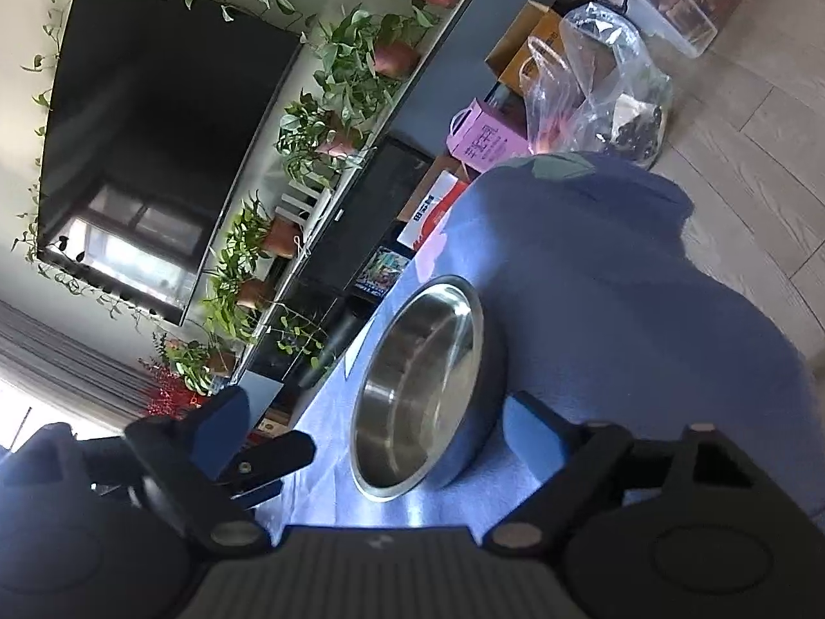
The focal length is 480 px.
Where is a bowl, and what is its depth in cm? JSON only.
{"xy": [419, 394], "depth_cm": 24.5}
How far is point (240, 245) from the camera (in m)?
1.638
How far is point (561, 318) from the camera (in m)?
0.174
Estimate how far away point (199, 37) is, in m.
1.278
